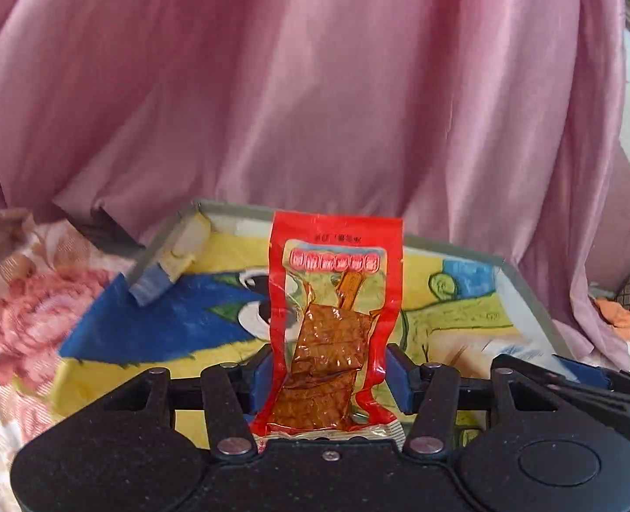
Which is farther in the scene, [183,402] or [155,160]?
[155,160]

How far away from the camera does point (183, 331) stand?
8.38 inches

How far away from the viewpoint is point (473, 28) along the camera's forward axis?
0.24m

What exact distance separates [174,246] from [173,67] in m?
0.26

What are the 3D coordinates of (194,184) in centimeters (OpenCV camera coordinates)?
(-14.9, -8.9, 37.8)

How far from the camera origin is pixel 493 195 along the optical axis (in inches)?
12.18

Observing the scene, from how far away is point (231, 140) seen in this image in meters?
0.35

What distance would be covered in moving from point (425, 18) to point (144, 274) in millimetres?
337

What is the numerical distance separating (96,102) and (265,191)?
0.751 ft

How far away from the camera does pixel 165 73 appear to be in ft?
1.14

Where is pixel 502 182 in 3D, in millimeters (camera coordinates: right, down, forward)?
(196, -80, 299)

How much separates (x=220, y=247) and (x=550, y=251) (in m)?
0.42

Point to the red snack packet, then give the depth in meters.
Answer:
[336, 321], 0.149 meters

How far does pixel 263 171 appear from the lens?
35.7 cm

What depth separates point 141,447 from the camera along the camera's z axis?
0.174 feet

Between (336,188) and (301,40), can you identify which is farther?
(336,188)

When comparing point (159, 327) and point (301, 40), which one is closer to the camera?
point (159, 327)

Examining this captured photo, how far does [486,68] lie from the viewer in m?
0.23
